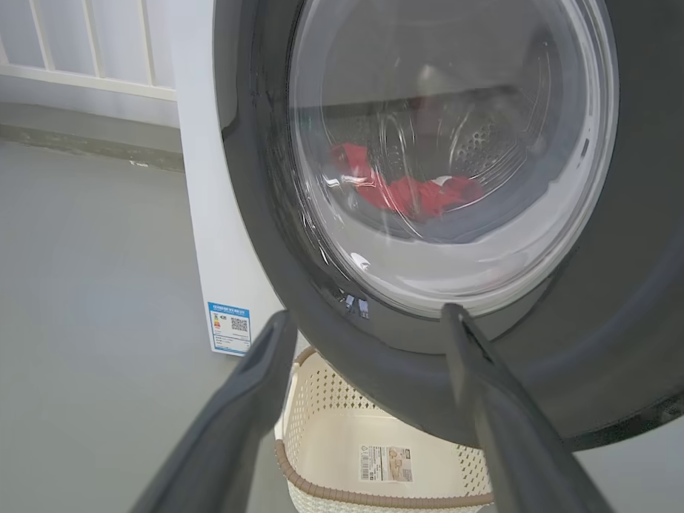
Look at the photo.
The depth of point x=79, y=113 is 126.3 cm.
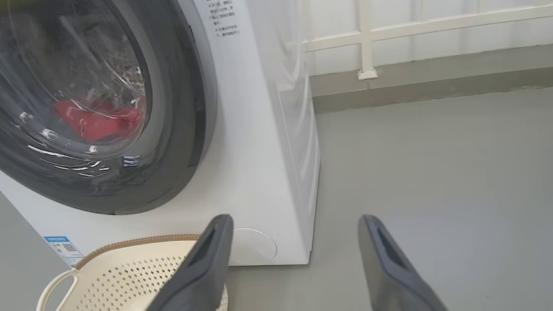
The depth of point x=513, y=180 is 65.2 cm.
